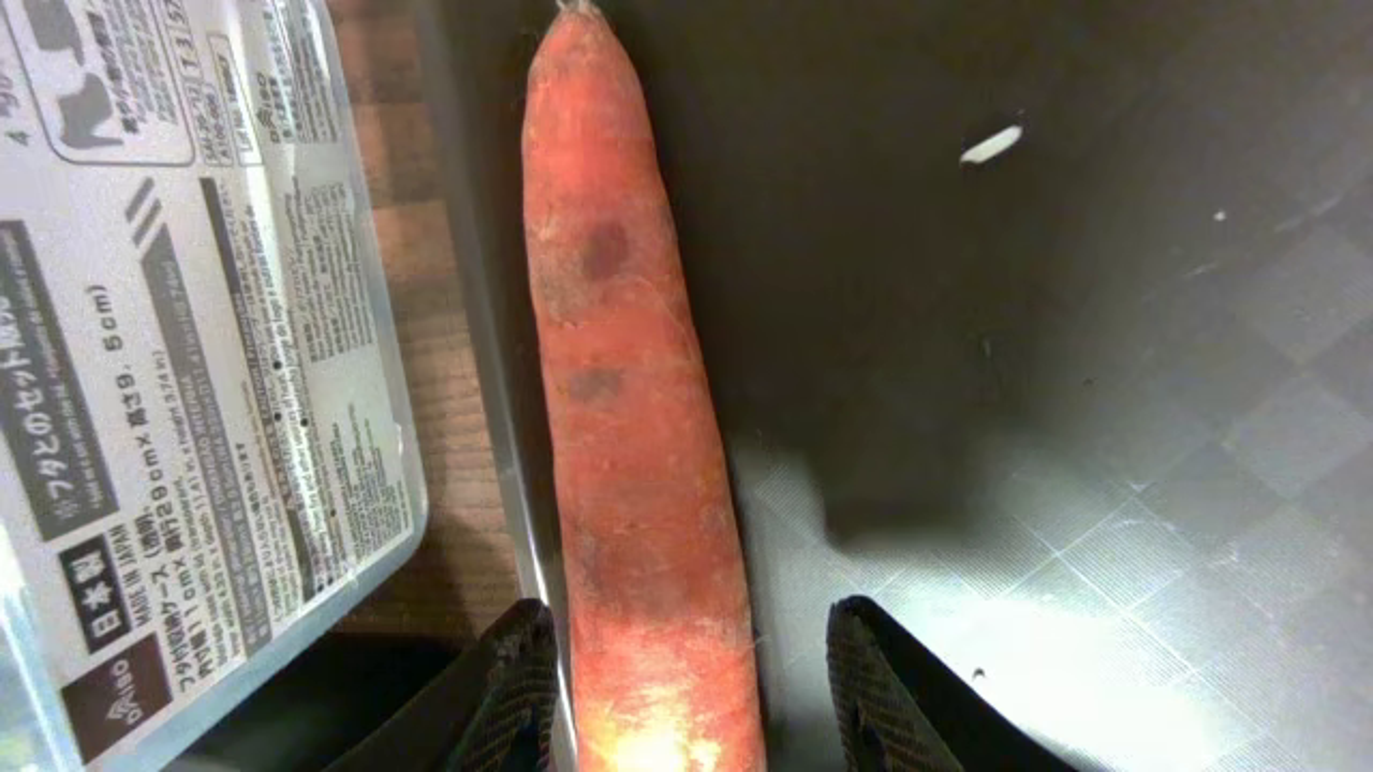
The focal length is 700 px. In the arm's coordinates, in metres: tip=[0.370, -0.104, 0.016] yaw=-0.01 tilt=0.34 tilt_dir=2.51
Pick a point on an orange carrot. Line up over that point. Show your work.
Orange carrot: pixel (666, 676)
Spot straight below the gripper: (685, 633)
Gap right in the picture: about -0.002 m
Gap up in the picture: about -0.005 m
Picture right, in the arm's axes = (cos(yaw), sin(yaw)) = (cos(-0.01), sin(-0.01)) = (1.000, -0.010)
Picture up, in the arm's axes = (-sin(yaw), cos(yaw)) = (0.010, 1.000)
Move = gap right * picture right + gap up * picture up = -0.002 * (1.000, -0.010) + (-0.005) * (0.010, 1.000) = (-0.002, -0.005) m
Goal = tip + move = (0.370, -0.104) + (-0.002, -0.005) = (0.368, -0.109) m
Distance to move = sqrt((-0.002)^2 + (-0.005)^2) = 0.005 m
Lined up before moving (within 0.02 m)? 0.005 < 0.02, so yes
